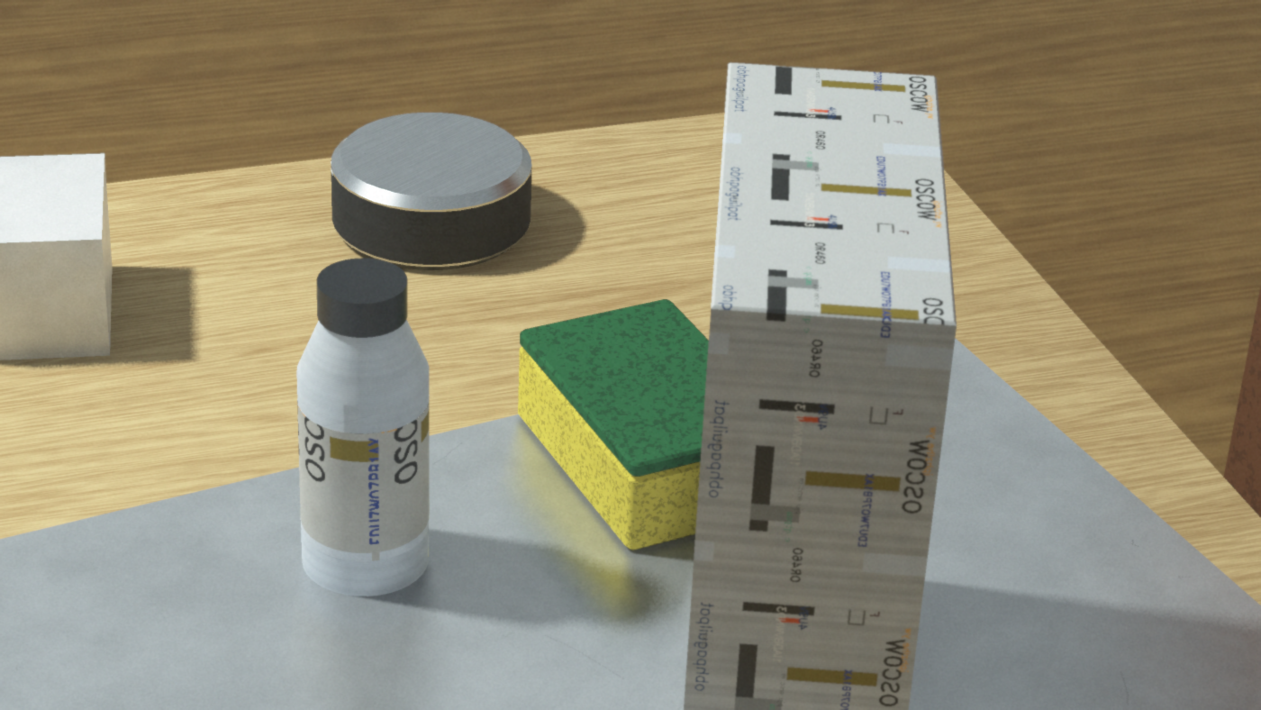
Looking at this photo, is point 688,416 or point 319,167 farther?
point 319,167

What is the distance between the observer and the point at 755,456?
0.736 meters

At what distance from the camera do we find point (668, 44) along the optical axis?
3337mm

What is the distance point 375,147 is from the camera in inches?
44.43

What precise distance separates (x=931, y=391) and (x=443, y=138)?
0.459 m

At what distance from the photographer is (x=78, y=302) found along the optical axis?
1.030m

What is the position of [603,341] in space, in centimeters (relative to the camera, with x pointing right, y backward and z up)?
(-1.0, -99.5, 0.5)

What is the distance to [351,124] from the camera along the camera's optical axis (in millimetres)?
3113

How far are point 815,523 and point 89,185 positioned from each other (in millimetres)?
422

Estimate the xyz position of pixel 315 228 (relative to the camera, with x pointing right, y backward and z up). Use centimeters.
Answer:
(-13.5, -113.8, 5.4)

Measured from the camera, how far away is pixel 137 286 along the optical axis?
42.92 inches

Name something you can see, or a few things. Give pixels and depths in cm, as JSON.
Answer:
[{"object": "bottle", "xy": [363, 434], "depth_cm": 88.3}, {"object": "sponge", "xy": [622, 414], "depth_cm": 95.3}]

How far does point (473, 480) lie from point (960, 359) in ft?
0.704

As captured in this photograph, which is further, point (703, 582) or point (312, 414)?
point (312, 414)

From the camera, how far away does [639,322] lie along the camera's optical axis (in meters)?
1.008

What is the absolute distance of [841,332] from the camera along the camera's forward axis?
0.713m

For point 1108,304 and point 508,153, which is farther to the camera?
point 1108,304

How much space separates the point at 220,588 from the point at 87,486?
82mm
